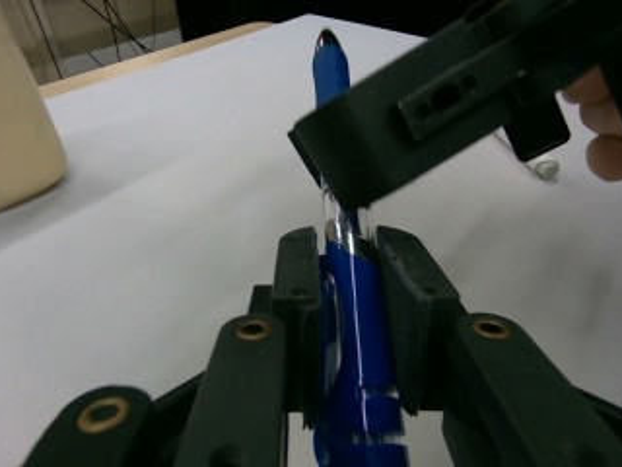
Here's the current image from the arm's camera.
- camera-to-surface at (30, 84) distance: 8.6 inches
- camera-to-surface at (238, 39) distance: 19.3 inches
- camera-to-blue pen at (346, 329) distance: 3.3 inches
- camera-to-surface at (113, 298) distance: 7.6 inches
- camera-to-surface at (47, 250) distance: 8.6 inches
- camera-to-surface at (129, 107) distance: 13.7 inches
